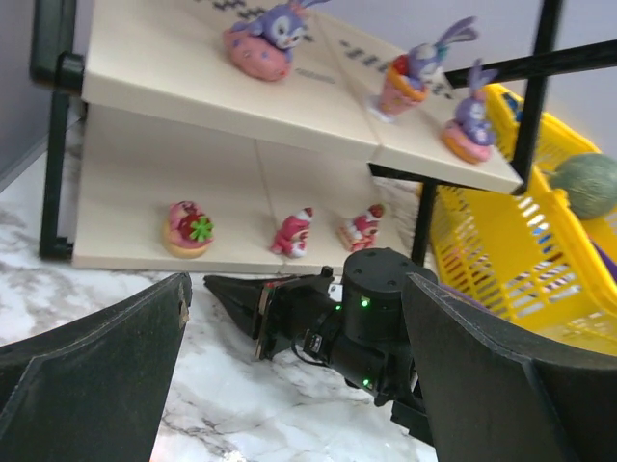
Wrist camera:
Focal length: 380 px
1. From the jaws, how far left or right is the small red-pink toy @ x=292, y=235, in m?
left by 0.016m
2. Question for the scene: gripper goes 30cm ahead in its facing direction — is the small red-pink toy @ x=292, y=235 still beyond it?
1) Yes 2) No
2) No
